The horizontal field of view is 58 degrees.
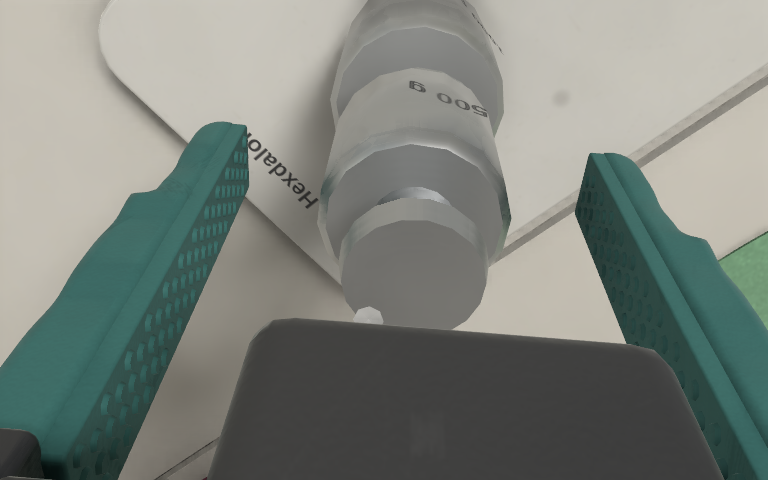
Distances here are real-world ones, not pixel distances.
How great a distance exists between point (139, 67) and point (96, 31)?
29 mm

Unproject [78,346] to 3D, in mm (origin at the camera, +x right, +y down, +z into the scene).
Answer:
(-41, 14, 92)

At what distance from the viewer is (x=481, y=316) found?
0.334m

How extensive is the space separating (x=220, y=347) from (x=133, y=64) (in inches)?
6.01

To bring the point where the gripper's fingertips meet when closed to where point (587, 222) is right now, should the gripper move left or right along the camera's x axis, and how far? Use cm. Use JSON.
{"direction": "right", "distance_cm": 4.0}

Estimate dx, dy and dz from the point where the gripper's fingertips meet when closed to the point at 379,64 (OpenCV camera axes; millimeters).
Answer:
(-9, -33, 30)

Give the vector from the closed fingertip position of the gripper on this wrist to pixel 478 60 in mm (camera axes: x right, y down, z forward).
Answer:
(19, -34, 28)

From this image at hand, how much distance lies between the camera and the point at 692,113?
25.8cm

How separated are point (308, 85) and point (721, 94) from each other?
15.2cm

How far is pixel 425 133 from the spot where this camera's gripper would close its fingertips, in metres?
0.032

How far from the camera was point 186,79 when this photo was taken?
25.8 cm

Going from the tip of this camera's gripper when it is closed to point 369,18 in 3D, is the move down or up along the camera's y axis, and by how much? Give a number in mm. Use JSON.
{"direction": "up", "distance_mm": 51}

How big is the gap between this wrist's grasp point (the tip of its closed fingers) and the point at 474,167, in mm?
32

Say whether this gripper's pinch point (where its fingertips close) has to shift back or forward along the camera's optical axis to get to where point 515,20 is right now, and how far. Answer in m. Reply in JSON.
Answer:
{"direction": "forward", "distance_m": 0.075}

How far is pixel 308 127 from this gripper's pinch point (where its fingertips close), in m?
0.109

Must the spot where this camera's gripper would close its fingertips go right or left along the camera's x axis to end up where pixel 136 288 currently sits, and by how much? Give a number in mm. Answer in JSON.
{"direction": "left", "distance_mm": 45}

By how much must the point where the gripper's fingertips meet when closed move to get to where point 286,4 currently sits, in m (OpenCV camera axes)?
(-0.042, -0.066, 0.075)

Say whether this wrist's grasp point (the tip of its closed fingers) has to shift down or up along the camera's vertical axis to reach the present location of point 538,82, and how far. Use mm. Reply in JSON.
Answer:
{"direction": "up", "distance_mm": 41}

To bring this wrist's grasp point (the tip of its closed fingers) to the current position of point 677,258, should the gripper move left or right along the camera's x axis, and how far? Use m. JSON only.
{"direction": "right", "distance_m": 0.045}

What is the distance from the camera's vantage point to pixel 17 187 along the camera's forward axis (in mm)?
306
